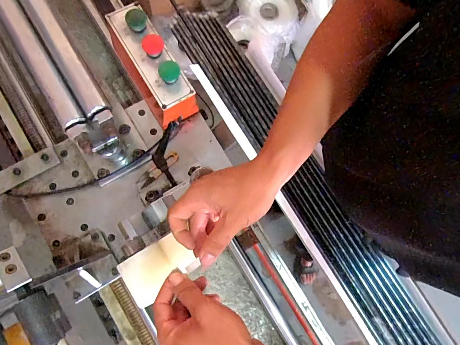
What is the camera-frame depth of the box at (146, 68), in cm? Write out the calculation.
Opposite edges: (115, 11), (184, 120)
Actual size parallel to the image plane ~ 25.6 cm
Size in pixels = sqrt((184 - 115)**2 + (120 - 11)**2) = 129 px
Focal length ~ 280 px
Depth = focal length * actual size / size in pixels = 280 * 25.6 / 129 = 55.6 cm
